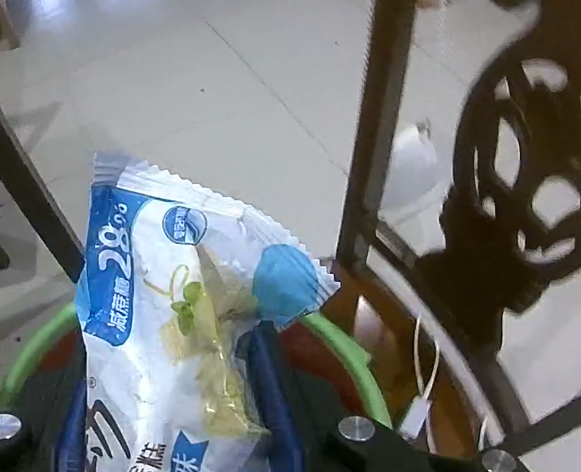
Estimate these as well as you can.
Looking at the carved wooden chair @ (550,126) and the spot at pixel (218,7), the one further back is the spot at pixel (218,7).
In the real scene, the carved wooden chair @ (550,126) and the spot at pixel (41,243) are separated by 1.193 m, point to point.
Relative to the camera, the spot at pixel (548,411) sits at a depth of 0.894 m.
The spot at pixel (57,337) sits 0.287 m from the camera.
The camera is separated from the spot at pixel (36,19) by 1.932 m.
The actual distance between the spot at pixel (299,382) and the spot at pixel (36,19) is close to 2.430 m.
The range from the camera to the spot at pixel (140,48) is 1.679 m.
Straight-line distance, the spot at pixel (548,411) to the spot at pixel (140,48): 1.736 m.
